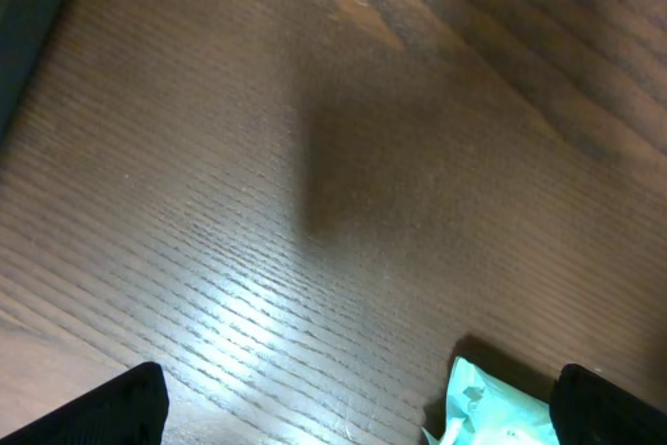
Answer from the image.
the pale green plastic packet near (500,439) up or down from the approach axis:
down
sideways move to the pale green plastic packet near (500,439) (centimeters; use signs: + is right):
6
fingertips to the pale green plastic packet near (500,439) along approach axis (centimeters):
5
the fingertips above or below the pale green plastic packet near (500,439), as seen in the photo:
above
